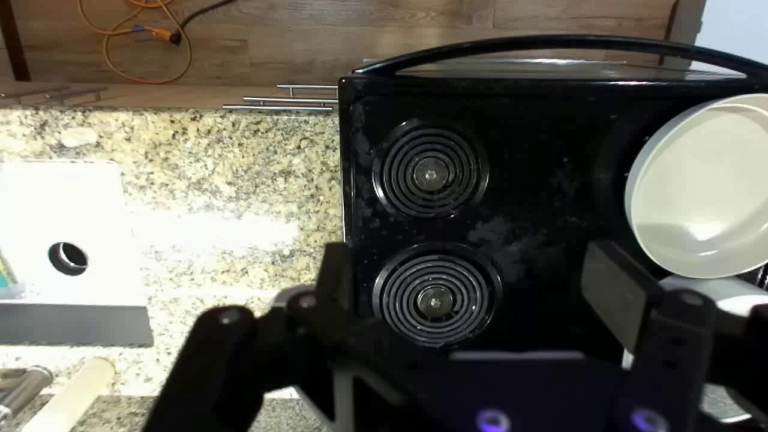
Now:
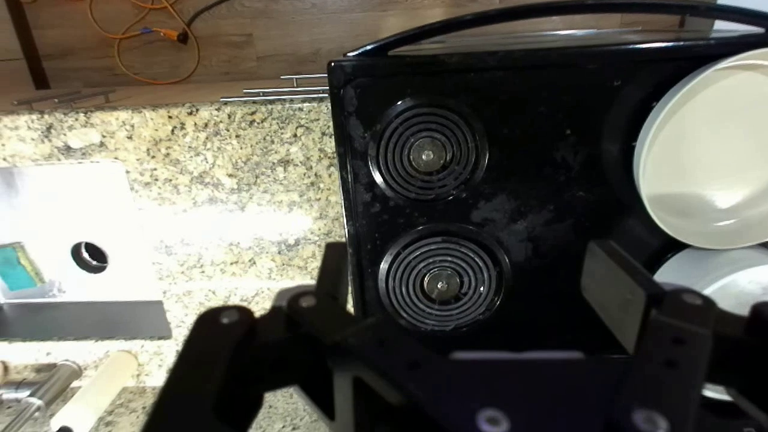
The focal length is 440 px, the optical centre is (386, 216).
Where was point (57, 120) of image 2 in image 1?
[52, 118]
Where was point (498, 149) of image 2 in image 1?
[499, 172]
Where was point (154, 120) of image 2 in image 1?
[155, 123]
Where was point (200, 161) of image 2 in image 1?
[199, 167]
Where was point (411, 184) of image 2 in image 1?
[413, 202]
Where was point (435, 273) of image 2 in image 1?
[429, 291]
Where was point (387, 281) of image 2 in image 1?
[382, 296]
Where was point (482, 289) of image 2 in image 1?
[474, 308]
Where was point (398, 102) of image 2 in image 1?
[405, 121]
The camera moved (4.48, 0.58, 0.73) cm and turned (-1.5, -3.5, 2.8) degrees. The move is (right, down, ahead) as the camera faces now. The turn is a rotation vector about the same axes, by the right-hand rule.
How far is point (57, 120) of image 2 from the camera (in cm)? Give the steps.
Match in image 1: (52, 118)
Lens distortion: small
Without the rotation = (52, 118) rotated by (1.5, 3.5, -2.8) degrees = (86, 126)
Shift in x = 86 - 57 = 29 px
Pixels from centre = 86 - 386 = -300 px
Depth = (focal length * move right - pixels from centre * move ahead) / shift = (440 * 4.48 - (-300) * 0.73) / 29 = (1971.2 - (-219)) / 29 = 2190.2 / 29 = 75.5 cm
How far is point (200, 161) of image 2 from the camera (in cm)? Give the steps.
Match in image 1: (199, 167)
Lens distortion: small
Without the rotation = (199, 167) rotated by (1.5, 3.5, -2.8) degrees = (227, 165)
Shift in x = 227 - 200 = 27 px
Pixels from centre = 227 - 386 = -159 px
Depth = (focal length * move right - pixels from centre * move ahead) / shift = (440 * 4.48 - (-159) * 0.73) / 27 = (1971.2 - (-116.07)) / 27 = 2087.27 / 27 = 77.3 cm
